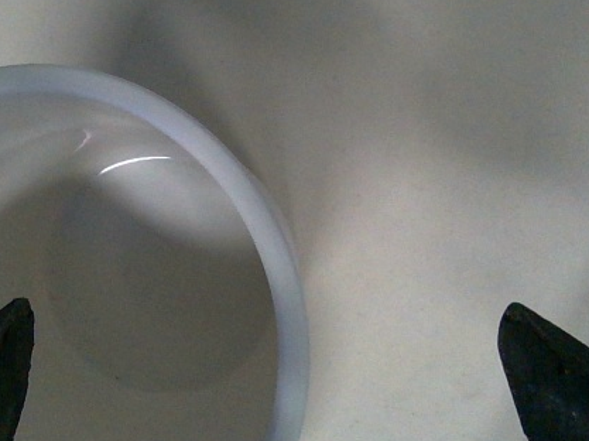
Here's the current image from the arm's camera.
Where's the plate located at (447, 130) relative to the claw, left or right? Right
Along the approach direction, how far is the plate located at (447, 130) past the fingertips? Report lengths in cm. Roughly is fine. 8cm
